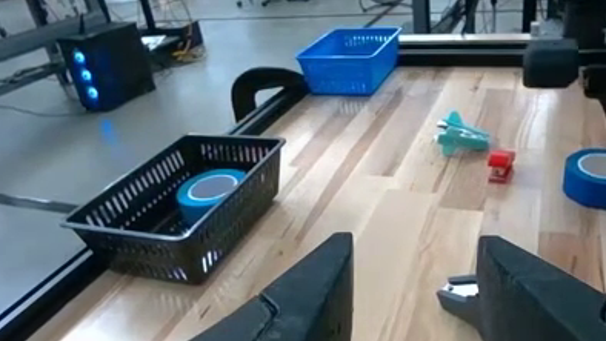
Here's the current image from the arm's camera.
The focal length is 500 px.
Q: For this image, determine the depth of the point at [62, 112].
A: 140 in.
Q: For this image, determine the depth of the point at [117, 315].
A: 14 in.
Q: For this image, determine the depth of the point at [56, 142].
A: 123 in.
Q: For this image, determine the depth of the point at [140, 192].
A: 18 in.
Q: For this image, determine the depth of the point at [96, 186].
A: 99 in.
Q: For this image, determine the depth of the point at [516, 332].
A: 3 in.
